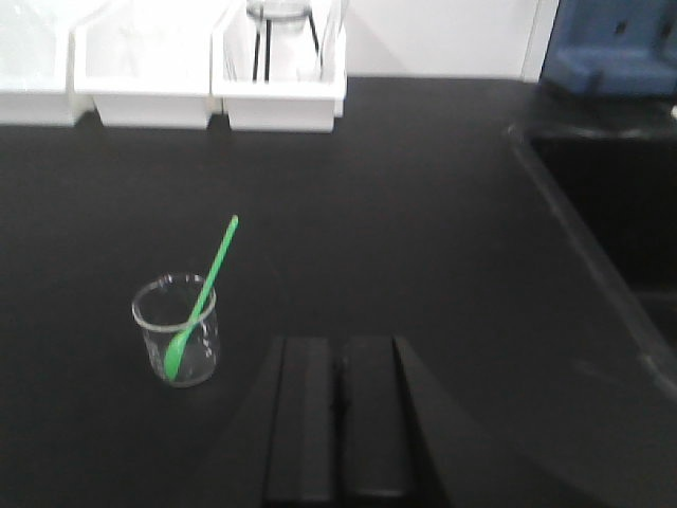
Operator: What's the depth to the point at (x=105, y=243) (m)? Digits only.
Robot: 0.464
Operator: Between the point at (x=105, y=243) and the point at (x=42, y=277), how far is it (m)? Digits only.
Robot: 0.057
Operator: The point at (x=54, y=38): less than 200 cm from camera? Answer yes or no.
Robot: yes
